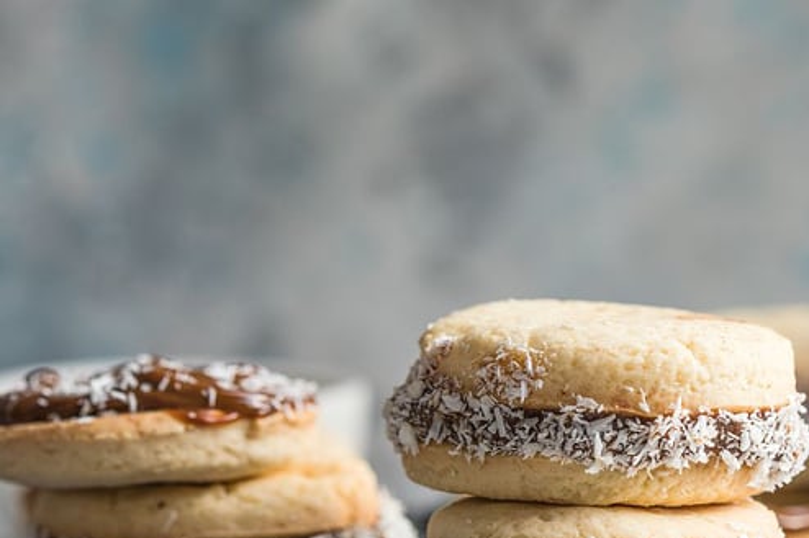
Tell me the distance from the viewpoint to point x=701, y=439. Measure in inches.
14.9 in or so.
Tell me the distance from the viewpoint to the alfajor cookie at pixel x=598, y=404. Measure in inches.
14.7 in or so.
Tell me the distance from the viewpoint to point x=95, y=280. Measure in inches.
24.8 in or so.
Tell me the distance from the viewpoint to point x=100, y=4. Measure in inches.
24.1 in or so.
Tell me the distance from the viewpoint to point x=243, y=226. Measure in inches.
25.5 in or so.
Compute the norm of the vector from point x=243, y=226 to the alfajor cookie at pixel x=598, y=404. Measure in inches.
The distance is about 11.5 in.
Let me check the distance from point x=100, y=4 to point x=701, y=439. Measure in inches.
Just about 11.5 in.
